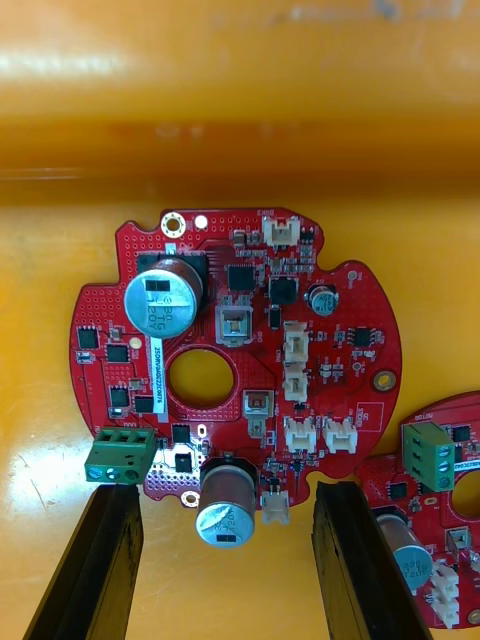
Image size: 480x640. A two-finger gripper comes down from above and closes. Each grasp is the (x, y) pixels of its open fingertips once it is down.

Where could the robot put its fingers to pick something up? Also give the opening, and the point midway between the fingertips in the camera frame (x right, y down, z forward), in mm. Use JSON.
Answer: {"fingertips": [[121, 399], [131, 490]], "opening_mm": 31, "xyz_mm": [-30, 40, 114]}

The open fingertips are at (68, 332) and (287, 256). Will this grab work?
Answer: Yes

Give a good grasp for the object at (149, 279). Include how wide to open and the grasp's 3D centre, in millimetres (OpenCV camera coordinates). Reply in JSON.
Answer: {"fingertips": [[109, 241], [231, 338]], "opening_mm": 39, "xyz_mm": [-14, -5, 99]}

